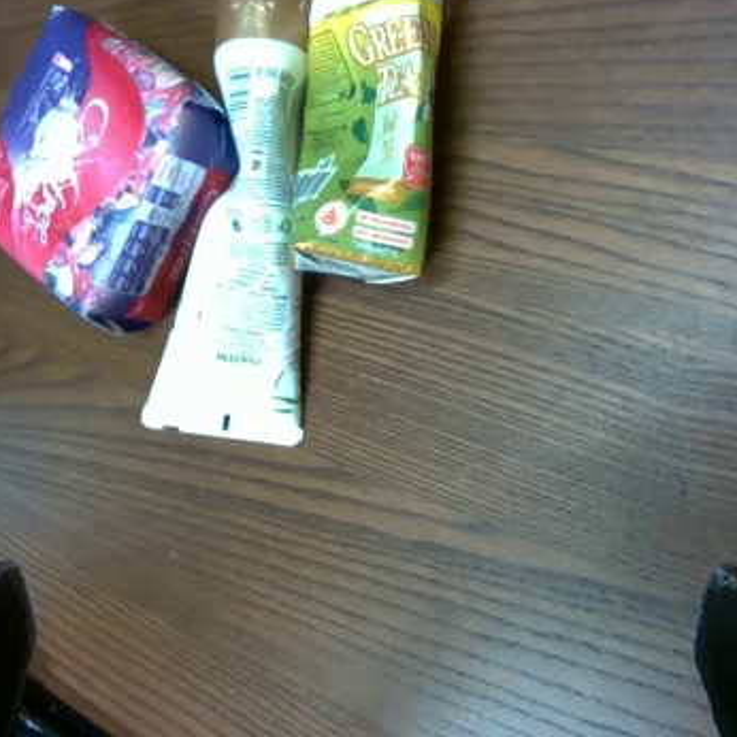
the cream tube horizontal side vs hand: left
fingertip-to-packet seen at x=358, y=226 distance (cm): 20.0
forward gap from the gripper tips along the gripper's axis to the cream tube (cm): 22.0
